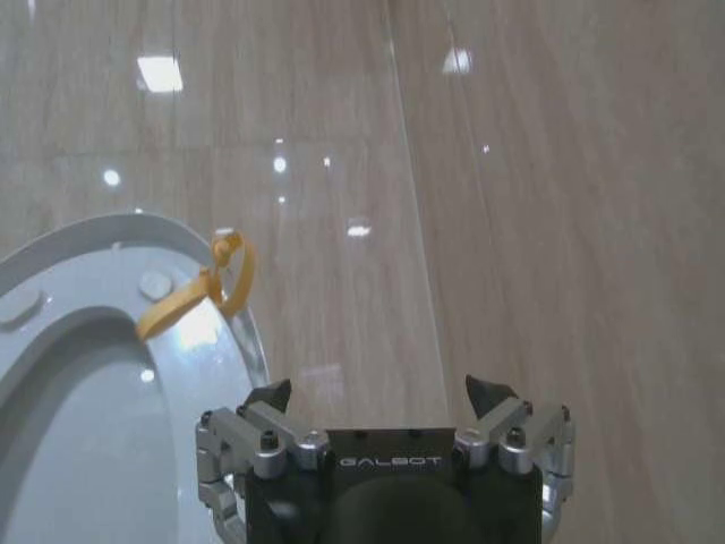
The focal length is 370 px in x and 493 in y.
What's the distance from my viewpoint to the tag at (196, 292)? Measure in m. around 0.387 m
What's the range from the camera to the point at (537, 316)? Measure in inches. around 17.8 in
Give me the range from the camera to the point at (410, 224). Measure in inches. around 30.3 in
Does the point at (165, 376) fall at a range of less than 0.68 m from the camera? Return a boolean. true
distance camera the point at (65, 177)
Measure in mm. around 682 mm
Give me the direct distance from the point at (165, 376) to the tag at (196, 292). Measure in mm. around 71 mm
